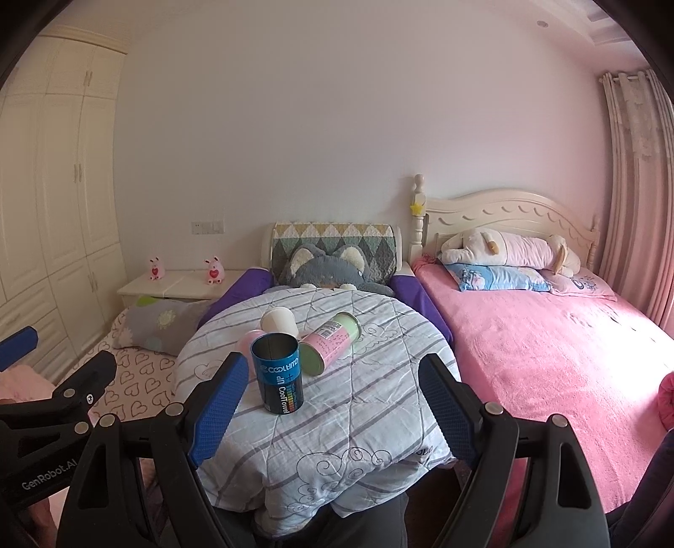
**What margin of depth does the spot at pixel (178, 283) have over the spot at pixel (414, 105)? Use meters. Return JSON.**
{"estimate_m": 0.29}

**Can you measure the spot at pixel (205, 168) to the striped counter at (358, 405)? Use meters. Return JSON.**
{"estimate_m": 1.64}

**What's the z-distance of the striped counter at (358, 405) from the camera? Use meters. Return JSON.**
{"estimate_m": 0.37}

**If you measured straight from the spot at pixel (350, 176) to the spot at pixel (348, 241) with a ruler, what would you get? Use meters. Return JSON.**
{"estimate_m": 0.39}

